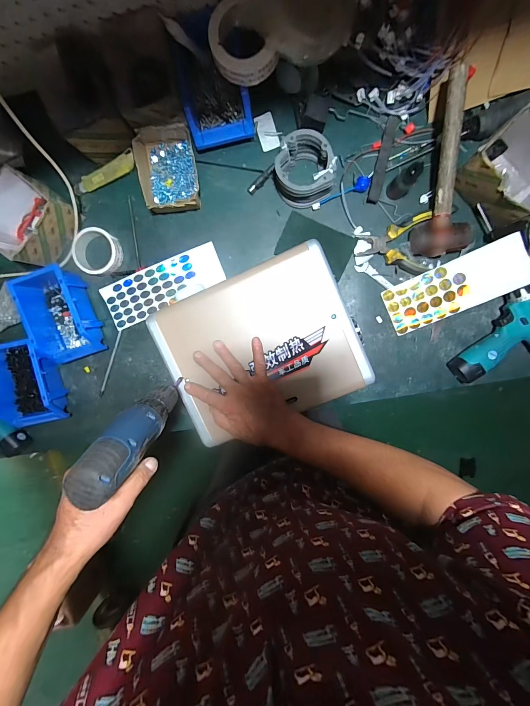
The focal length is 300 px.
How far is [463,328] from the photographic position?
0.606m

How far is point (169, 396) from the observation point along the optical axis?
427mm

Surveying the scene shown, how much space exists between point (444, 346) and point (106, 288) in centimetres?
72.3

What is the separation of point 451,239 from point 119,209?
0.651 m

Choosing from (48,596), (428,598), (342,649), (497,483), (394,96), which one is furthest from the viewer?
(497,483)

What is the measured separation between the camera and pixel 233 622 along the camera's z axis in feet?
0.671

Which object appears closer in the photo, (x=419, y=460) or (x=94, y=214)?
(x=419, y=460)

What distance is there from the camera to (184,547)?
29.7 cm

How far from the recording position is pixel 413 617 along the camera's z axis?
19.1 cm

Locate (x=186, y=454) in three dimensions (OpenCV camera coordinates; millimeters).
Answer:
(-420, 546, 1608)

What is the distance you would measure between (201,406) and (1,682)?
34.4cm

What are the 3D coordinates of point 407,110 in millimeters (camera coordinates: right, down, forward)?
(259, -441, 544)

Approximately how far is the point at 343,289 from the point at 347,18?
40.9cm

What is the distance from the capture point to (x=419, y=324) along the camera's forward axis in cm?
60.7

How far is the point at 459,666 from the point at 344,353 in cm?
36.4

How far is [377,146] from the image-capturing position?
0.566m

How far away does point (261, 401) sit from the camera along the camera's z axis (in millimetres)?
472

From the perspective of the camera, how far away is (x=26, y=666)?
275mm

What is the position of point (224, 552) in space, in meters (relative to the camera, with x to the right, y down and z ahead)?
(-0.038, 0.189, 0.283)

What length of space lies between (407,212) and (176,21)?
0.520 meters

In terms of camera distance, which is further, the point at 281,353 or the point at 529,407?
the point at 529,407

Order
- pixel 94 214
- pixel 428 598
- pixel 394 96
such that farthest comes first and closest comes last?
1. pixel 94 214
2. pixel 394 96
3. pixel 428 598

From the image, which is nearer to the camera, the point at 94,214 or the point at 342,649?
the point at 342,649
